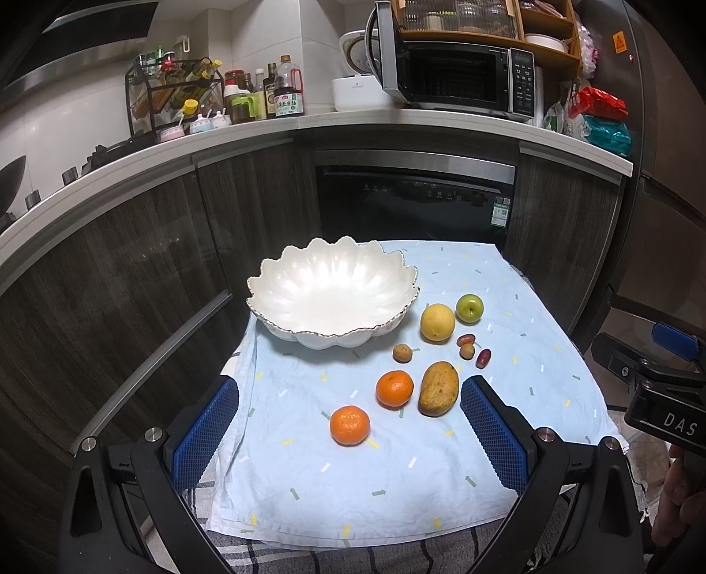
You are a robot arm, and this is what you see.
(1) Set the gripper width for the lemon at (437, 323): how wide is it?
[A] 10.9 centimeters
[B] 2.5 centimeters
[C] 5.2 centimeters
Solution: C
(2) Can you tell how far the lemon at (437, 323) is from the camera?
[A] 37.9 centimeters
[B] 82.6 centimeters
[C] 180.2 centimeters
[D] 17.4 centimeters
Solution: A
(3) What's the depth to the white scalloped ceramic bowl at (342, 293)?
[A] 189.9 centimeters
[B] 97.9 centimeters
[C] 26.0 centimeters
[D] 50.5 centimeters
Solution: D
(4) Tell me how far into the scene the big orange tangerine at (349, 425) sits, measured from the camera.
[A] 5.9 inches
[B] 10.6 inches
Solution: B
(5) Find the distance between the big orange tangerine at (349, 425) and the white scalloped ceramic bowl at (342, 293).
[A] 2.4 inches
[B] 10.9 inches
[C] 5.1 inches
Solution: B
